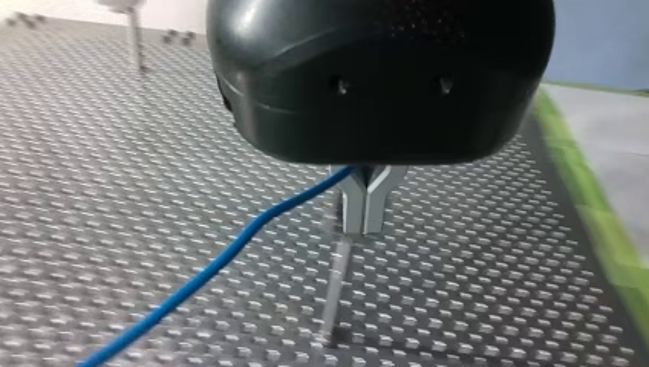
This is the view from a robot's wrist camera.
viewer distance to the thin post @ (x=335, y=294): 31 centimeters.
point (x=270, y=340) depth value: 33 centimeters.
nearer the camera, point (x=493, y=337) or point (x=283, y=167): Point (x=493, y=337).
